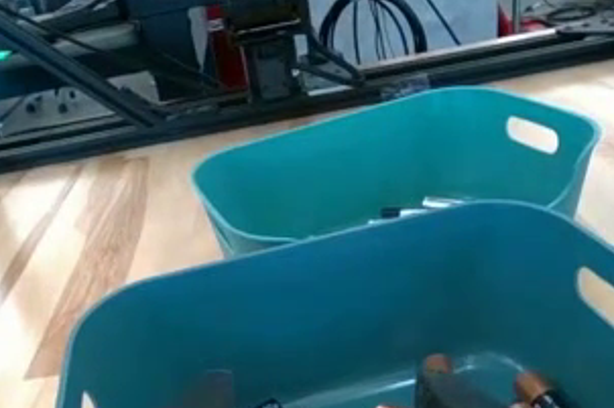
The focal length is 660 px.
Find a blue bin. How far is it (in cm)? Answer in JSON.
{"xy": [454, 143], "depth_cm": 41.9}
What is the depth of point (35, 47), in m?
0.685
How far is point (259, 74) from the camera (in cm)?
69.7
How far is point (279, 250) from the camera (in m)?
0.286
